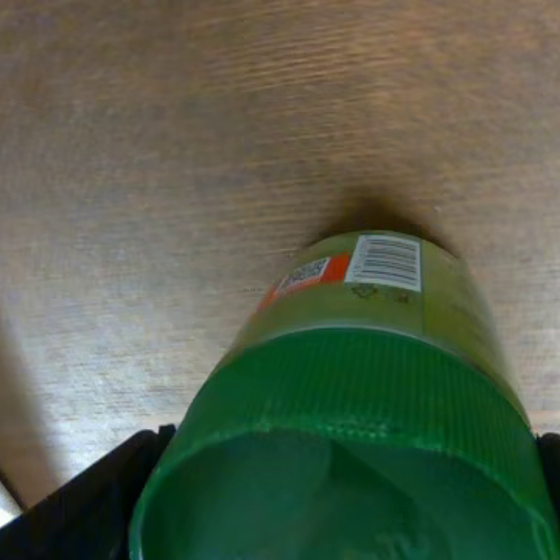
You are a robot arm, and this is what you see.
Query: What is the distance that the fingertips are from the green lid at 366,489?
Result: 17 mm.
